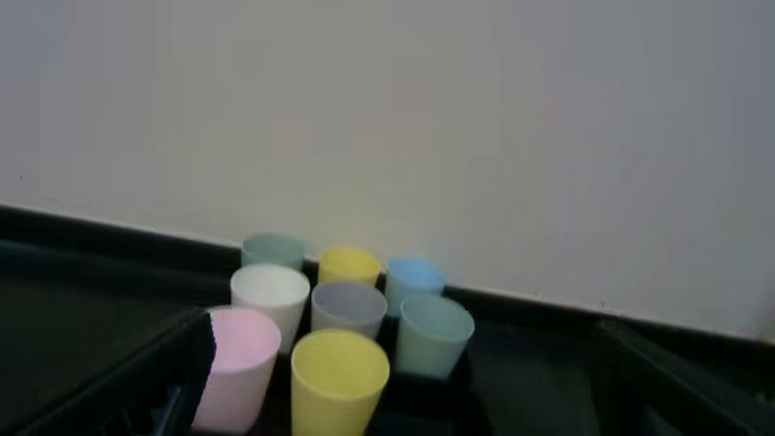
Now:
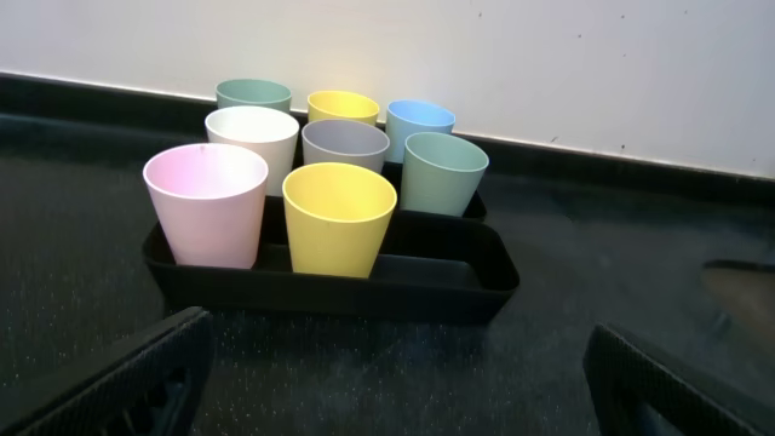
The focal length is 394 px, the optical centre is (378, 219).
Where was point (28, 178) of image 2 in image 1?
[65, 318]
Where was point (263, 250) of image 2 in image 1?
[264, 410]
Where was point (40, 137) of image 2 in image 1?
[81, 273]
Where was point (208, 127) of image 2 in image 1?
[233, 289]
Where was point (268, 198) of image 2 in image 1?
[277, 360]
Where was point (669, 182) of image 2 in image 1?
[650, 337]
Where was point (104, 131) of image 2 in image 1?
[136, 268]
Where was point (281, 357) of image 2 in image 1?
out of view
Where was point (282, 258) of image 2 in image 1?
[282, 414]
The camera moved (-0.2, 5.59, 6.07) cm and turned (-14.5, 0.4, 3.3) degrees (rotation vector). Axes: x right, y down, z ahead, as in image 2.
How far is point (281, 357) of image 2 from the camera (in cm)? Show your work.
Same point in image 1: out of view, so can't triangulate
Estimated depth ≈ 25.5 cm
